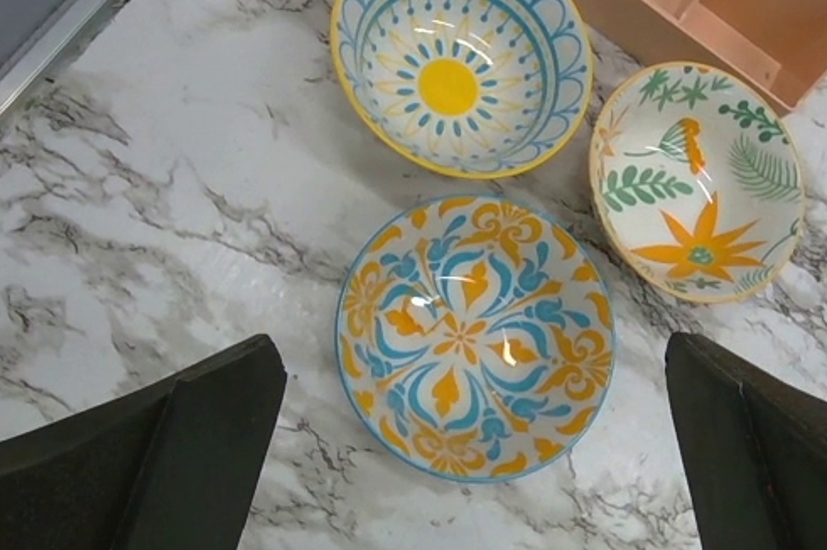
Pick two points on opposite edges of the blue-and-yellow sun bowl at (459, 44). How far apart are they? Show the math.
True span ≈ 12.0 cm
Edge pixels: (333, 53), (591, 53)
Span in pixels = 591 − 333 = 258 px
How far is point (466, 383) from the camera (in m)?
0.317
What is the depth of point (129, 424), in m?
0.092
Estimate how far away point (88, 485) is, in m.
0.080
